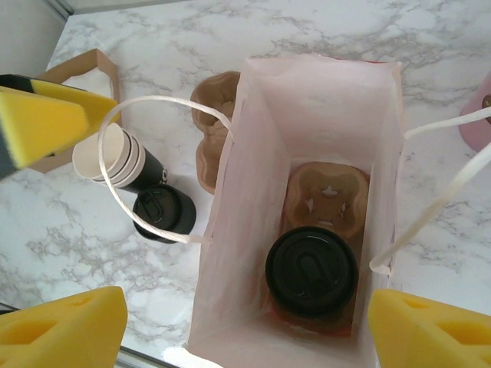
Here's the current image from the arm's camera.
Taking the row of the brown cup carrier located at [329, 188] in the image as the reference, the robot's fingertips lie below it.
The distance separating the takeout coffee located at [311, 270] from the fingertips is 0.206 m.
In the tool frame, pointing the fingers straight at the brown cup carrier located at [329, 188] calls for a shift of 0.118 m to the right and 0.114 m down.
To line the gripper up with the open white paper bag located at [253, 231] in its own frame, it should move 0.006 m to the right and 0.096 m down.
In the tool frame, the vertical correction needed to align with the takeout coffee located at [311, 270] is 0.119 m down.
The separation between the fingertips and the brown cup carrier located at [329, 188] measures 0.369 m.
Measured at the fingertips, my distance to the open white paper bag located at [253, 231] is 0.211 m.
